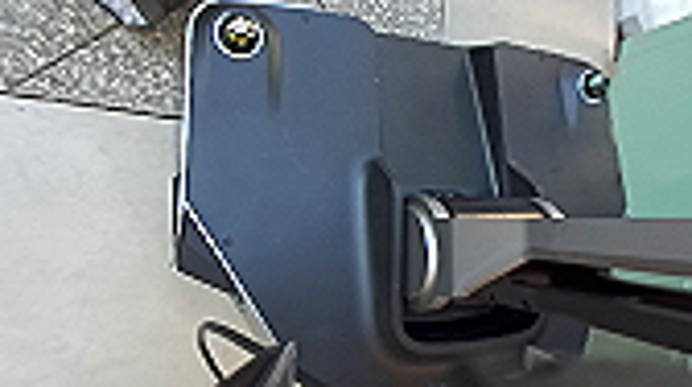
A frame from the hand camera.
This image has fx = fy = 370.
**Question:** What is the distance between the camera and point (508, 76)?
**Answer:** Roughly 0.579 m.

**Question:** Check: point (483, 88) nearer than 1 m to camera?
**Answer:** Yes

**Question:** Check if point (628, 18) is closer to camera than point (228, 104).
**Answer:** No

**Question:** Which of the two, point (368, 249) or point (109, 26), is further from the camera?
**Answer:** My answer is point (109, 26).

